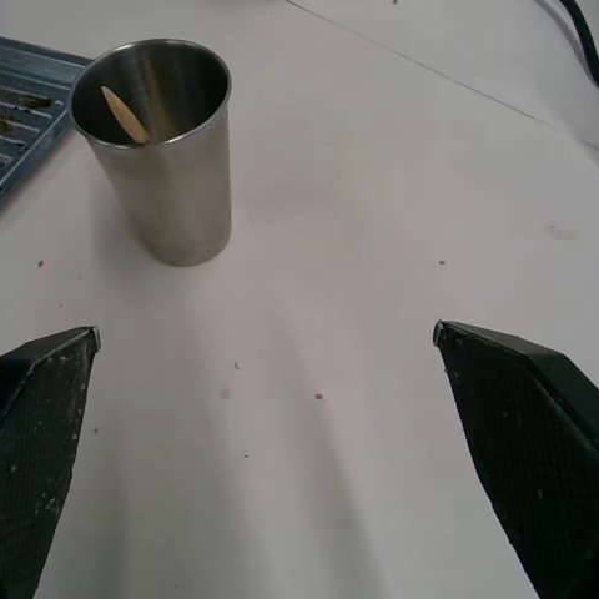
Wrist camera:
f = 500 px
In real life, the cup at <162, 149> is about 0.096 meters long.
